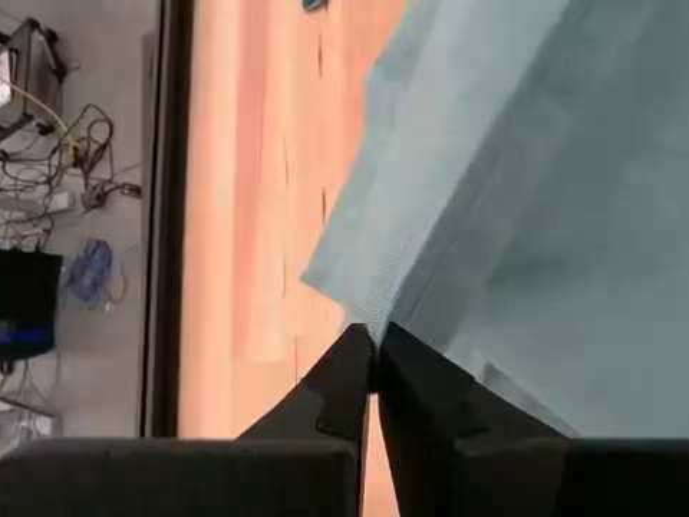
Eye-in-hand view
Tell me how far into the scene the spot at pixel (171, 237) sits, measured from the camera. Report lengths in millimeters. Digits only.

334

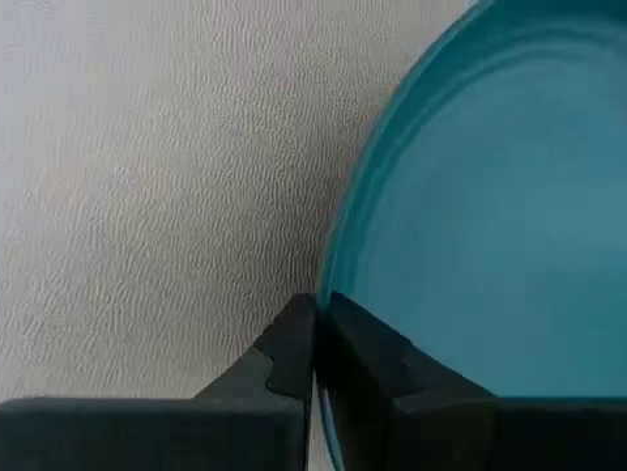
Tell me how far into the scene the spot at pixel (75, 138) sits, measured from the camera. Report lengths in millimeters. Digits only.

125

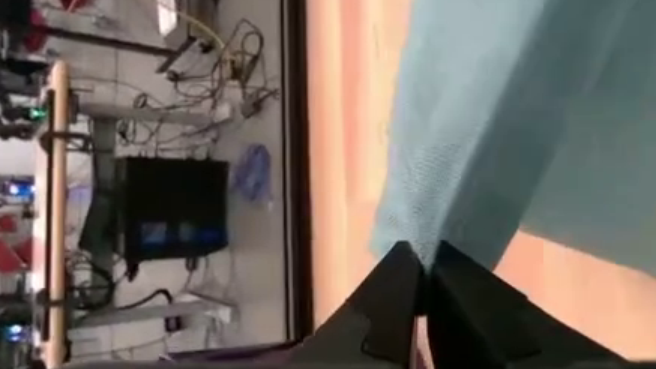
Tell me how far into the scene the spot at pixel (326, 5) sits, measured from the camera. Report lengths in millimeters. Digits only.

429

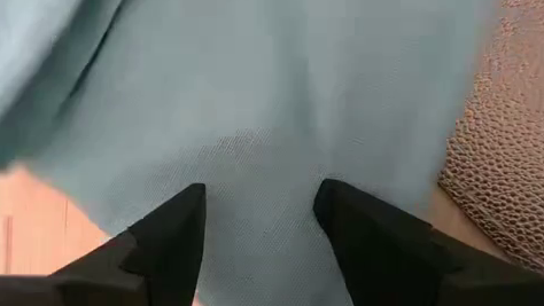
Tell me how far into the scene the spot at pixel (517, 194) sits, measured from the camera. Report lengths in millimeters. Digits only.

94

